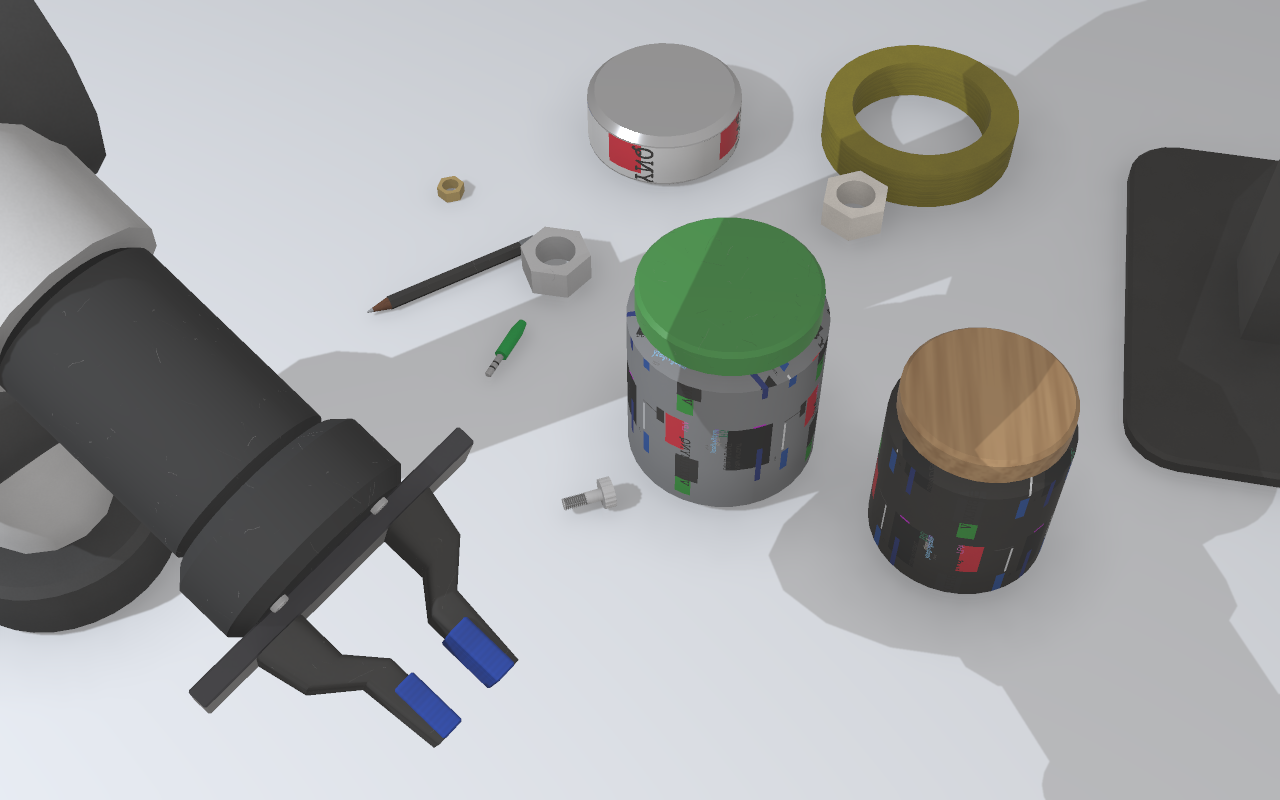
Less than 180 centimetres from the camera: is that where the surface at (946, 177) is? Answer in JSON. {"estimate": true}
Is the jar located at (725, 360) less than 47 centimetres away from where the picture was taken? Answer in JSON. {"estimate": false}
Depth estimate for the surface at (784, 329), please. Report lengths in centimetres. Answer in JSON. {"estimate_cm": 65.9}
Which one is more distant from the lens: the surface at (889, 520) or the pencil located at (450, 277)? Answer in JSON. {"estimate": "pencil located at (450, 277)"}
